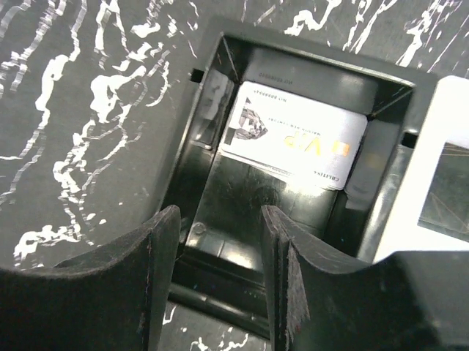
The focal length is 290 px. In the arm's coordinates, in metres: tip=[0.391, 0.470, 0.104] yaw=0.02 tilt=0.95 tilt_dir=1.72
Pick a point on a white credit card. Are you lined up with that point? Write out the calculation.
White credit card: pixel (281, 131)
Spot straight below the gripper: (240, 205)
Error right in the picture: about 0.031 m
Error up in the picture: about 0.053 m
Picture right, in the arm's axes = (cos(yaw), sin(yaw)) = (cos(0.02), sin(0.02)) = (1.000, 0.020)
Picture up, in the arm's axes = (-sin(yaw), cos(yaw)) = (-0.020, 1.000)
Move = error right * picture right + error up * picture up = 0.031 * (1.000, 0.020) + 0.053 * (-0.020, 1.000) = (0.030, 0.054) m
Target = tip + move = (0.391, 0.470) + (0.030, 0.054) = (0.421, 0.524) m
Distance to move = sqrt(0.030^2 + 0.054^2) = 0.062 m
Lined up (within 0.02 m)? 0.062 >= 0.02, so no
